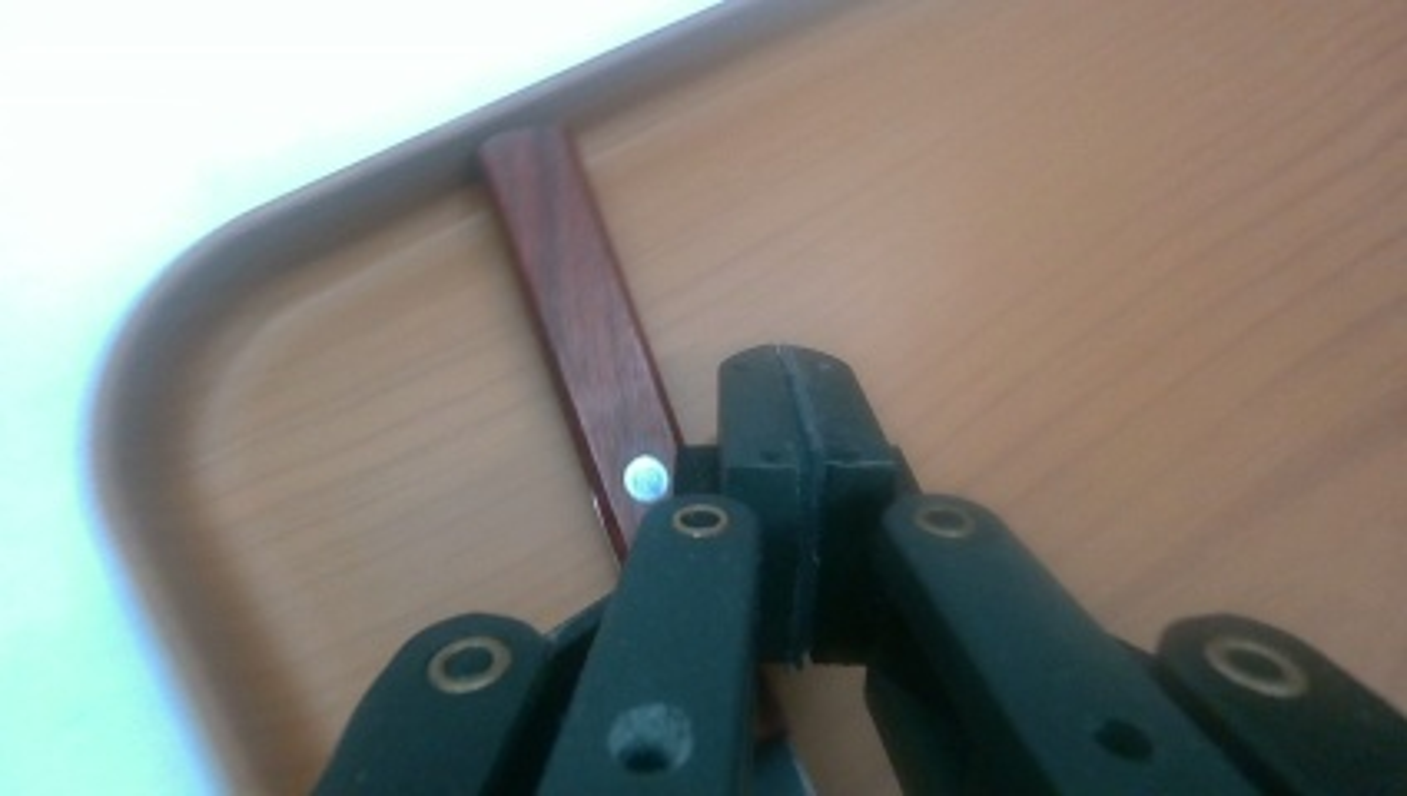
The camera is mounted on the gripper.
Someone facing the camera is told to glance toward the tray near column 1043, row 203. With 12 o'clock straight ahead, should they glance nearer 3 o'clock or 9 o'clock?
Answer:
9 o'clock
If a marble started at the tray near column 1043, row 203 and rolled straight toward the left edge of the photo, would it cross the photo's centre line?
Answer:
Yes
